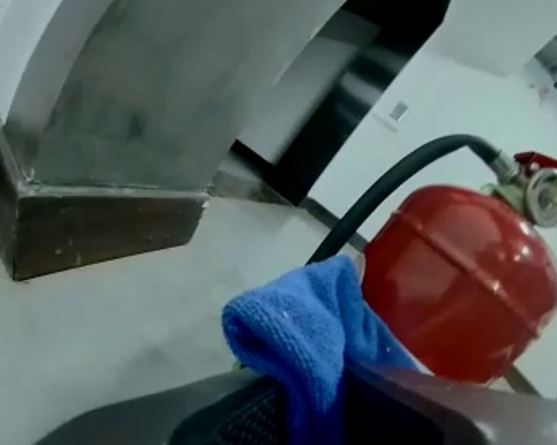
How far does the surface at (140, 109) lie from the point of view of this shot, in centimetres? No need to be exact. The camera is separated from the surface at (140, 109) by 34 centimetres.
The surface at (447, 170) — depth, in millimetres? From the viewpoint of this photo, the surface at (447, 170) is 2063 millimetres away.
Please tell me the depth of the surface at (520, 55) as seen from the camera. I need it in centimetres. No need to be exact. Seen from the camera, the surface at (520, 55) lies at a depth of 143 centimetres.
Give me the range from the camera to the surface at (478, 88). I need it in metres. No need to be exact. Measured from the camera, the surface at (478, 88) is 1.90 metres away.
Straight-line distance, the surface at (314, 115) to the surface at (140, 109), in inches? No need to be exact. Straight-line distance, the surface at (314, 115) to the surface at (140, 109): 97 inches.
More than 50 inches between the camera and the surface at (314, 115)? Yes.
